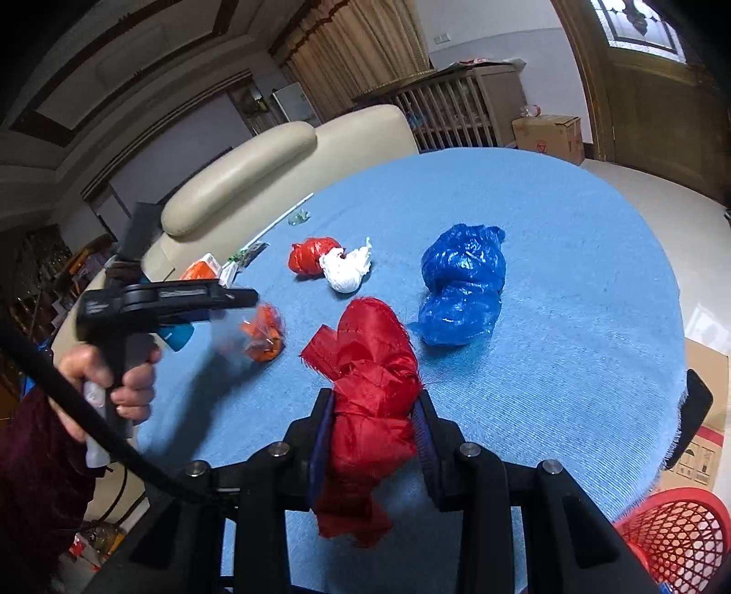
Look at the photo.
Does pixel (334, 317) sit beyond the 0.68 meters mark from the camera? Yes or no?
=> No.
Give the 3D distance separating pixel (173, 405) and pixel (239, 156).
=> 0.666 meters.
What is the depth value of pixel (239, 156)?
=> 0.631 meters.
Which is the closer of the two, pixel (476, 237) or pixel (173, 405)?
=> Pixel (476, 237).
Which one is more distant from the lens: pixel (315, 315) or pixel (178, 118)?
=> Pixel (178, 118).
